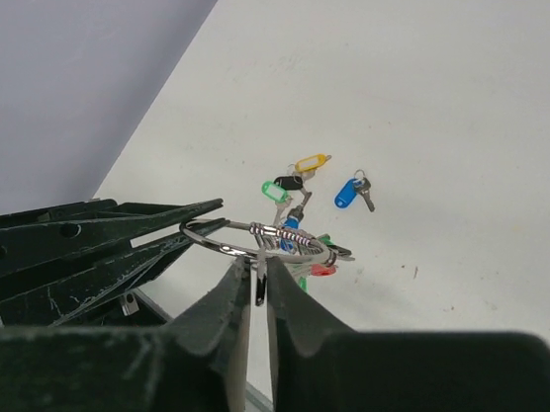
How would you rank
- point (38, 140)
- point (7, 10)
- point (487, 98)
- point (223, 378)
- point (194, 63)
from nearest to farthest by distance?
point (223, 378), point (487, 98), point (7, 10), point (38, 140), point (194, 63)

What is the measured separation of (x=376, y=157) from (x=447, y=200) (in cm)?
11.3

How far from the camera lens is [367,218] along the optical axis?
521 mm

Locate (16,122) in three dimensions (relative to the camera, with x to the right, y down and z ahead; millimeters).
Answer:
(-460, -150, 669)

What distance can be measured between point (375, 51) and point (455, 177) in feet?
0.82

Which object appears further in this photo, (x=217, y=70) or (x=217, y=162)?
(x=217, y=70)

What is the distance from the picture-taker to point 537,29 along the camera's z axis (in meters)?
0.52

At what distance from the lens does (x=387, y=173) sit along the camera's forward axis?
53.3 centimetres

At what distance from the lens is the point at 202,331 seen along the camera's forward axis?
7.6 centimetres

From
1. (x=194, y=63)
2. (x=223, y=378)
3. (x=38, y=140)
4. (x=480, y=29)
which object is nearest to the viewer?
(x=223, y=378)

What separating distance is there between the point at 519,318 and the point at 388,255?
6.05 inches

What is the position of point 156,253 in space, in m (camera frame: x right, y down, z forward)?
(-0.065, 0.026, 0.210)

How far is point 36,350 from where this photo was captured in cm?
3.2

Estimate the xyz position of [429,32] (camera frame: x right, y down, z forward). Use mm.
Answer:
(231, -260, 587)

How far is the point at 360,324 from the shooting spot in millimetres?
475

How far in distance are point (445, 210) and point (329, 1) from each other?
44.2cm

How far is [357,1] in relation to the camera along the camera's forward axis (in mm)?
669

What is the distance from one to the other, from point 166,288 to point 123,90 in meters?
0.45

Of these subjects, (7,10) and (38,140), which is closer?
(7,10)

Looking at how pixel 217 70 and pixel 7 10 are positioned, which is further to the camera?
pixel 217 70

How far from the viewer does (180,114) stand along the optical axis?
75.2 centimetres

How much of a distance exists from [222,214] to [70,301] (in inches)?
17.49

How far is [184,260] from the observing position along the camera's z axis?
621mm
